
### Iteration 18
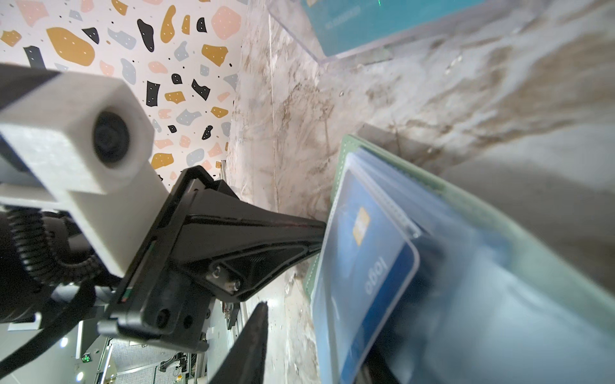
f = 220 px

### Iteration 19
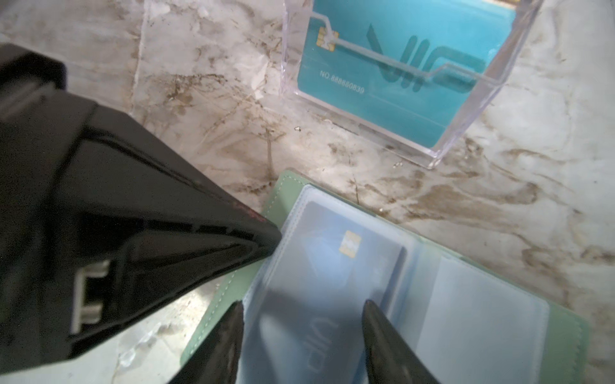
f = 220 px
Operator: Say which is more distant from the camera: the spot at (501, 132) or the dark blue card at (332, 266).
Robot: spot at (501, 132)
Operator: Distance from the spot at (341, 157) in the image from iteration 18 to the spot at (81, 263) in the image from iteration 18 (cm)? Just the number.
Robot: 16
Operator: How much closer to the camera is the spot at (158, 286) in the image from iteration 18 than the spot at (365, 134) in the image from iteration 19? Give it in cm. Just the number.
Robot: 3
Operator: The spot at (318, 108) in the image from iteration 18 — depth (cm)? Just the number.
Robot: 15
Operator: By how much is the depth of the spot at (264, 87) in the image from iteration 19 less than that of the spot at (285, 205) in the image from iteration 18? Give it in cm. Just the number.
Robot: 5
